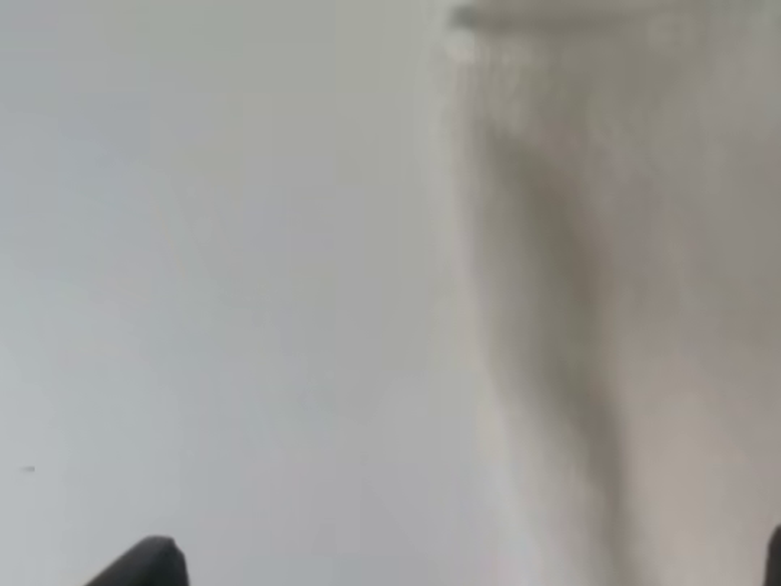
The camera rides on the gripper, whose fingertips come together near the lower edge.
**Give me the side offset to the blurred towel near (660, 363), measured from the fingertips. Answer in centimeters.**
4.5 cm right

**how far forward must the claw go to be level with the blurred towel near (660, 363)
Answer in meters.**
0.071 m

